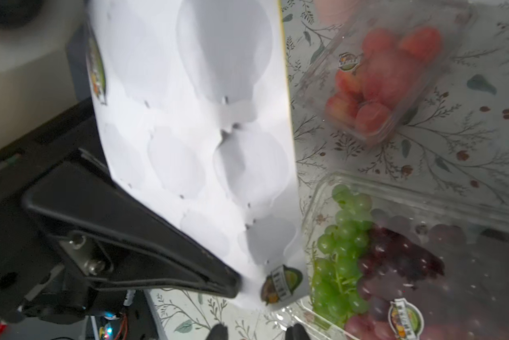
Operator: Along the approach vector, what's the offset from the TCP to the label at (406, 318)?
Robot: The label at (406, 318) is 6.3 cm ahead.
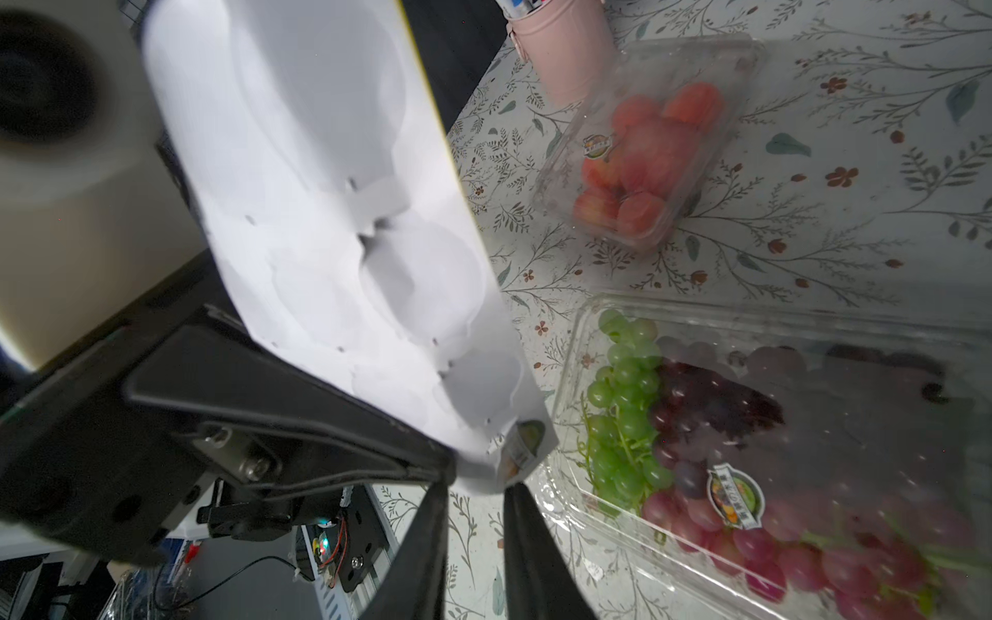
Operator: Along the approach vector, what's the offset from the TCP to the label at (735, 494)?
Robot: The label at (735, 494) is 4.2 cm ahead.
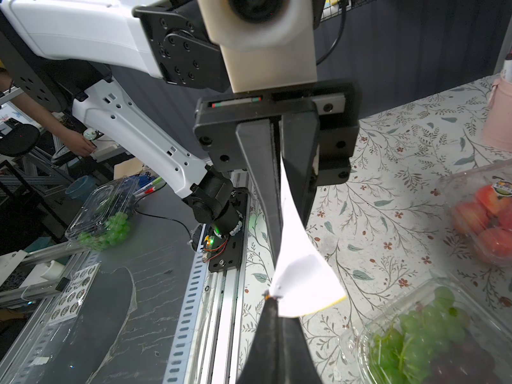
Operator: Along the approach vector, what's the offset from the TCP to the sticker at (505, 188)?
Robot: The sticker at (505, 188) is 19.0 cm ahead.
